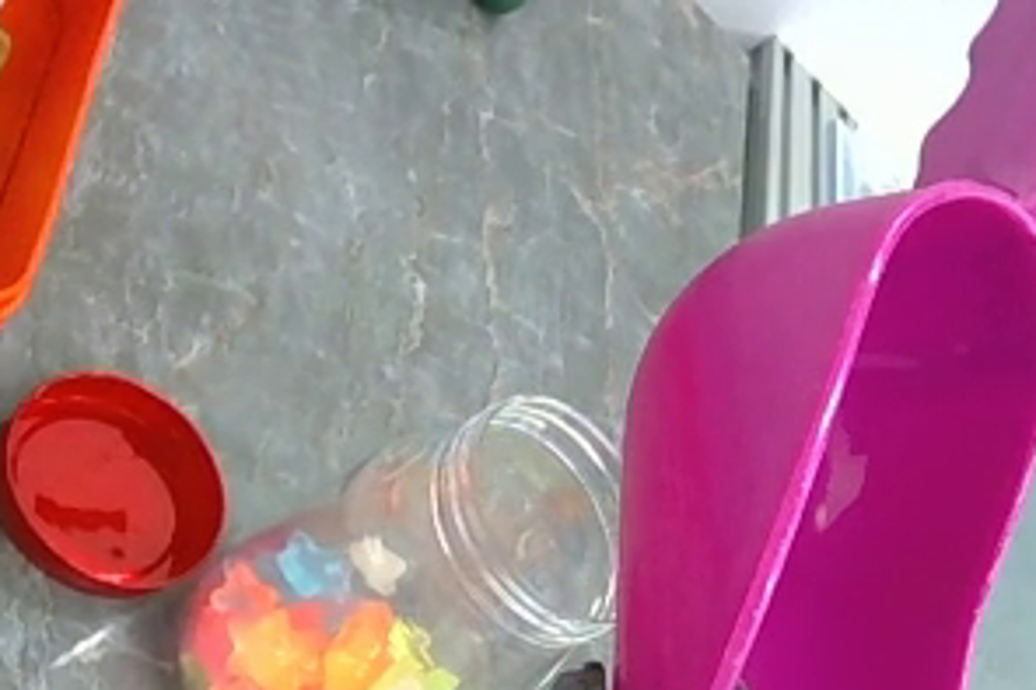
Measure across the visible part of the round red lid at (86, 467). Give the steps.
Actual size ≈ 6.4 cm
Endpoints: (23, 403), (191, 572)
Size in pixels = √((191 − 23)² + (572 − 403)²) = 238 px
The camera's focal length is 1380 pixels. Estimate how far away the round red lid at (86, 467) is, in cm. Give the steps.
Depth = focal length × actual size / size in pixels = 1380 × 6.4 / 238 = 37.1 cm
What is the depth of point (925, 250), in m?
0.171
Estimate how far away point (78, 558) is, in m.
0.373
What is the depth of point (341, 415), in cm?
47.2
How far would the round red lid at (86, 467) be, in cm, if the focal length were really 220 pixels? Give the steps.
Depth = focal length × actual size / size in pixels = 220 × 6.4 / 238 = 5.9 cm
